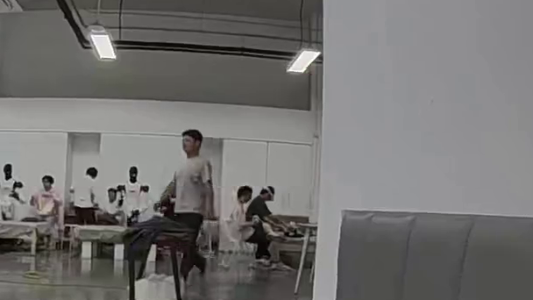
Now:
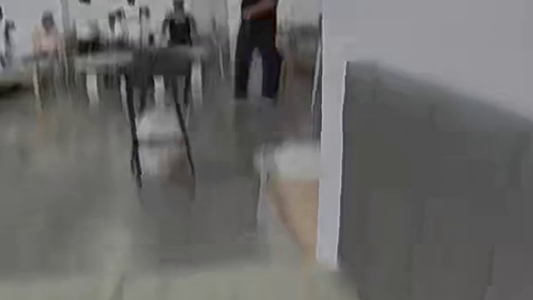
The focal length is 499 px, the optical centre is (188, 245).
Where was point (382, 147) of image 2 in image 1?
[371, 268]
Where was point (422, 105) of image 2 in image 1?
[402, 226]
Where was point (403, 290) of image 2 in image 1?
out of view
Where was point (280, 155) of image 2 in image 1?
out of view
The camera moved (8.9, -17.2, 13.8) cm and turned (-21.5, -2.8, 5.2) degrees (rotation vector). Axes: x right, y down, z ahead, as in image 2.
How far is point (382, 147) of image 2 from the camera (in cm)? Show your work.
Match in image 1: (371, 268)
Lens distortion: too large to triangulate
Depth ~ 67.2 cm
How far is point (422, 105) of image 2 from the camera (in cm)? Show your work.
Match in image 1: (402, 226)
Lens distortion: too large to triangulate
Depth ~ 54.3 cm
